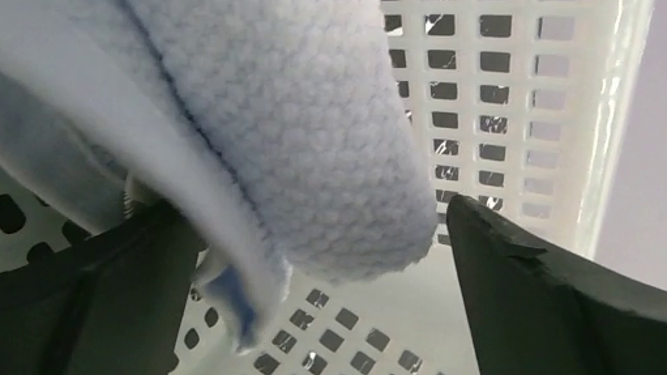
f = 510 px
Relative to the camera, the towel at column 145, row 0 sits at a depth of 8.2 centimeters.
The lateral correction needed for the towel at column 145, row 0 is to the left.
